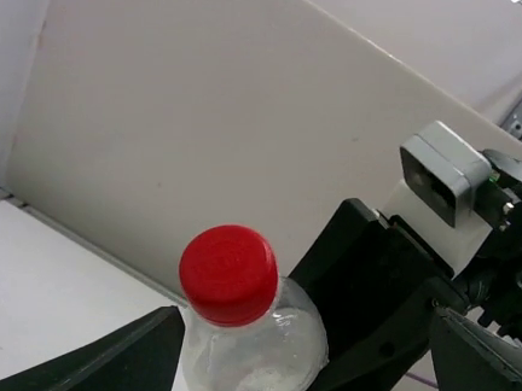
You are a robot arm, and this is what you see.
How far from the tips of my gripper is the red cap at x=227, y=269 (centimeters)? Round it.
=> 3 centimeters
